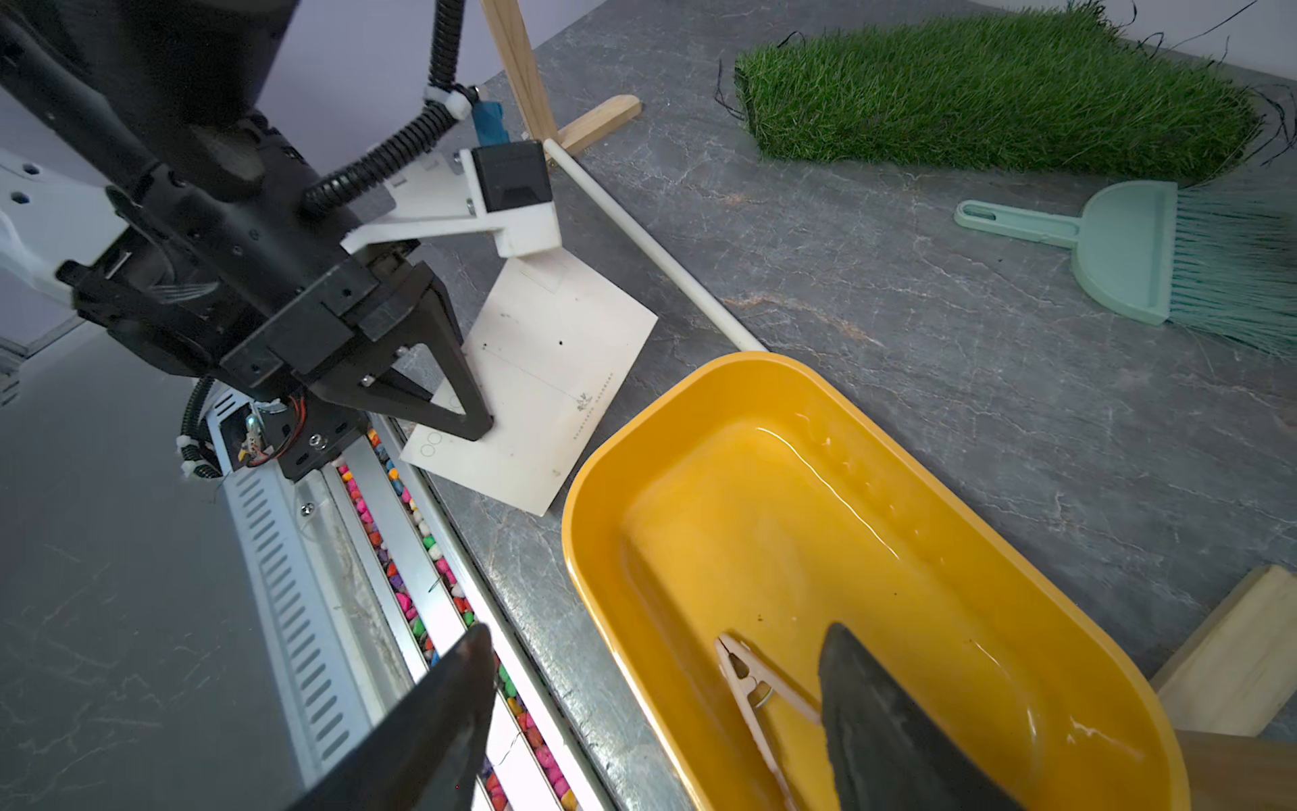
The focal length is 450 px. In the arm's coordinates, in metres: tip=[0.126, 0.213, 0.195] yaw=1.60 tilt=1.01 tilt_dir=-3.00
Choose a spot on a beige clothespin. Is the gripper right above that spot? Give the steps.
Beige clothespin: pixel (747, 691)
Spot straight below the gripper: (713, 674)
Offset right in the image ≈ 0.018 m
Offset up in the image ≈ -0.008 m
Image right, in the arm's axes = (cos(yaw), sin(yaw)) = (cos(1.60), sin(1.60)) = (-0.029, 1.000)
Image up, in the arm's axes = (-sin(yaw), cos(yaw)) = (-1.000, -0.029)
Move = offset right × image right + offset up × image up = 0.018 × (-0.029, 1.000) + (-0.008) × (-1.000, -0.029) = (0.007, 0.018) m
Goal = tip + move = (0.126, 0.213) + (0.007, 0.018) = (0.133, 0.231) m
Distance to move = √(0.007² + 0.018²) = 0.019 m
Lined up (within 0.02 m)? 0.019 < 0.02, so yes
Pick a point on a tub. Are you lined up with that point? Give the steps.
Tub: pixel (583, 548)
Spot straight below the gripper: (713, 674)
Offset right in the image ≈ -0.061 m
Offset up in the image ≈ 0.053 m
Image right, in the arm's axes = (cos(yaw), sin(yaw)) = (cos(1.60), sin(1.60)) = (-0.029, 1.000)
Image up, in the arm's axes = (-sin(yaw), cos(yaw)) = (-1.000, -0.029)
Move = offset right × image right + offset up × image up = -0.061 × (-0.029, 1.000) + 0.053 × (-1.000, -0.029) = (-0.051, -0.063) m
Goal = tip + move = (0.126, 0.213) + (-0.051, -0.063) = (0.075, 0.150) m
Distance to move = √((-0.051)² + (-0.063)²) = 0.081 m
Lined up (within 0.02 m)? 0.081 ≥ 0.02, so no
